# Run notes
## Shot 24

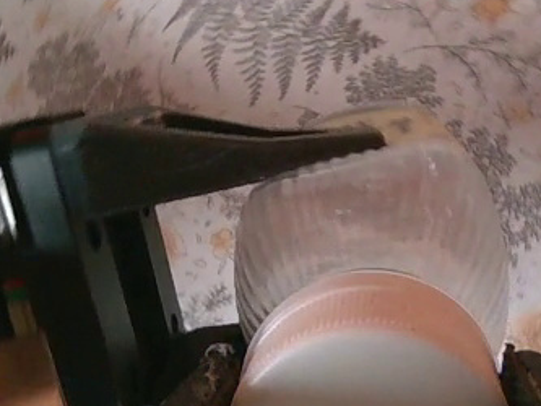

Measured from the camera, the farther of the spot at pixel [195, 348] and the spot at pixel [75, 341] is the spot at pixel [195, 348].
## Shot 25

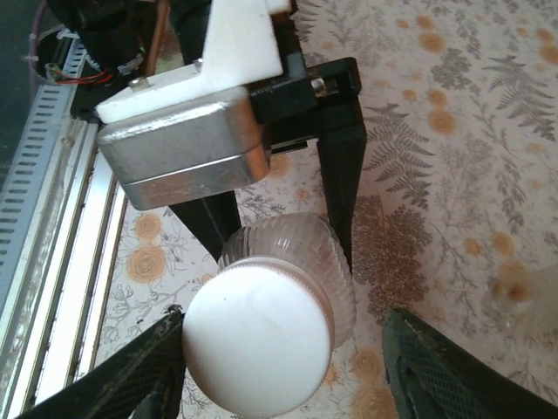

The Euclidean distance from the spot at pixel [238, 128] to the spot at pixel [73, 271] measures 33.0 cm.
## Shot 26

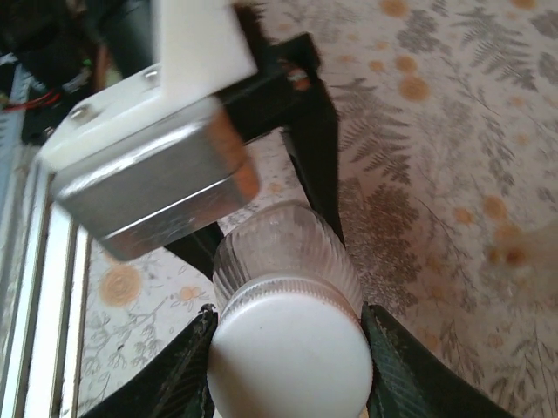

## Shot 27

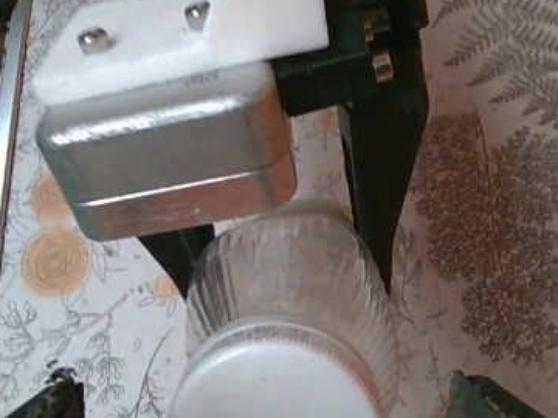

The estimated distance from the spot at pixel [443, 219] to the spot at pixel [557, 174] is 7.7 cm.
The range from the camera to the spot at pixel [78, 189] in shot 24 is 14.7 cm.
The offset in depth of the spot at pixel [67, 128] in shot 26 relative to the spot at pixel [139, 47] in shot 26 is -5.0 cm.
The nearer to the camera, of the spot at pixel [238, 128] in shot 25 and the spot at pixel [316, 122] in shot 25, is the spot at pixel [238, 128] in shot 25.
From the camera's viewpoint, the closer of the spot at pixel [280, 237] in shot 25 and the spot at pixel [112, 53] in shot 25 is the spot at pixel [280, 237] in shot 25.
